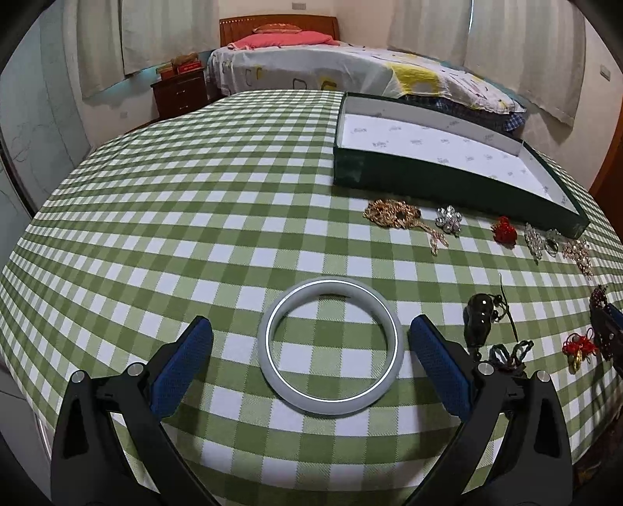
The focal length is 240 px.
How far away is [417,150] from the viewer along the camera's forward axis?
0.800ft

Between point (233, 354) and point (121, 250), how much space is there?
0.428 feet

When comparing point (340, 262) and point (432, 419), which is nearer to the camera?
point (432, 419)

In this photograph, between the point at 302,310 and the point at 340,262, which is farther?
the point at 340,262

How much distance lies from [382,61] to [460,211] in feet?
1.83

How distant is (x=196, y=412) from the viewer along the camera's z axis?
8.5cm

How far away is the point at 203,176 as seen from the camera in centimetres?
20.7

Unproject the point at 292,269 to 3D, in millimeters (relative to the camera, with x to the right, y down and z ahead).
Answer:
(-11, 11, 140)

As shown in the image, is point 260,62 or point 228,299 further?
point 260,62

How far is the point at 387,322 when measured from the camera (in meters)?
0.11

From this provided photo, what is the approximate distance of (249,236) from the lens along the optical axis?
0.515ft

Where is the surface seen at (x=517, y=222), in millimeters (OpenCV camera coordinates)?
(205, -28, 172)

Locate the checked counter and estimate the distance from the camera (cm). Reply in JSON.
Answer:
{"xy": [175, 194], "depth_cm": 19.0}

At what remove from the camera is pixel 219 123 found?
30.3 centimetres

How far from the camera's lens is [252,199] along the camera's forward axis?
182mm

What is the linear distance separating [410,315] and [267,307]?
0.08 meters

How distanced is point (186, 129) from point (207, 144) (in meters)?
0.10

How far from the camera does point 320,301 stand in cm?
12.6
